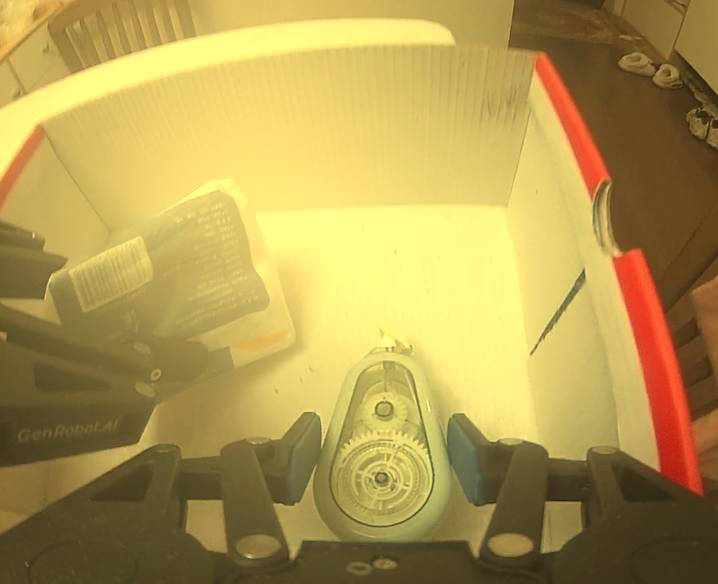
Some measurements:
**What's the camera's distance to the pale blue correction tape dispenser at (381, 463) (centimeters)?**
12.3cm

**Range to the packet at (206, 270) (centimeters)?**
16.5cm

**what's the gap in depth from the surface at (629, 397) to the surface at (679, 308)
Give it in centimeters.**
34.1cm

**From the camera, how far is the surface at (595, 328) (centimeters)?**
12.4cm

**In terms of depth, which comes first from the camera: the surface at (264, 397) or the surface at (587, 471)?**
the surface at (587, 471)

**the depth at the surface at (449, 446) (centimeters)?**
12.4cm

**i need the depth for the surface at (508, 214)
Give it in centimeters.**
24.6cm

